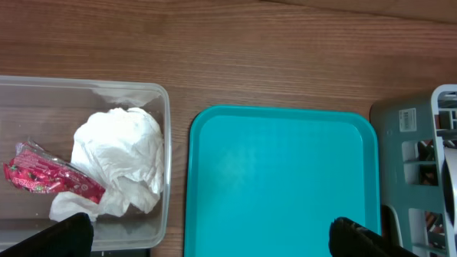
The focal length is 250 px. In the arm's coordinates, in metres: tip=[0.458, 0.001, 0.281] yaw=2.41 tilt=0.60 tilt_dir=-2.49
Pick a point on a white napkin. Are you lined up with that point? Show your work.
White napkin: at (118, 145)
Spot straight below the gripper: (187, 186)
Gap right in the picture ≈ -0.098 m
Gap up in the picture ≈ 0.056 m
Picture right, in the arm's axes = (cos(yaw), sin(yaw)) = (cos(2.41), sin(2.41)) = (-0.744, 0.668)
Picture up, in the arm's axes = (-sin(yaw), cos(yaw)) = (-0.668, -0.744)
Move = gap right × picture right + gap up × picture up = -0.098 × (-0.744, 0.668) + 0.056 × (-0.668, -0.744) = (0.036, -0.107) m
Target = tip + move = (0.458, 0.001) + (0.036, -0.107) = (0.494, -0.106) m
Distance to move = √(0.036² + (-0.107)²) = 0.113 m
Lined up (within 0.02 m)? 0.113 ≥ 0.02, so no
